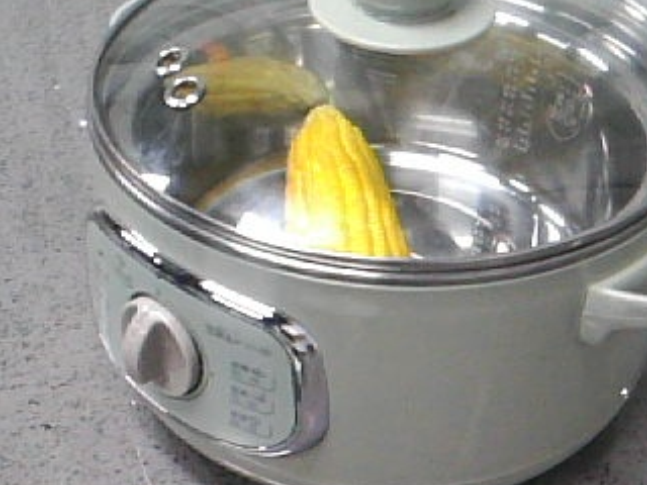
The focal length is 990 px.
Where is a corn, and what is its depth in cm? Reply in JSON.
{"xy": [340, 211], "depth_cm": 41.5}
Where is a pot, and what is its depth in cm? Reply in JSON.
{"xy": [457, 342], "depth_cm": 33.2}
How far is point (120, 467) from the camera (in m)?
0.433
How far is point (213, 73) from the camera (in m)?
0.448
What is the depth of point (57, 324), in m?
0.497
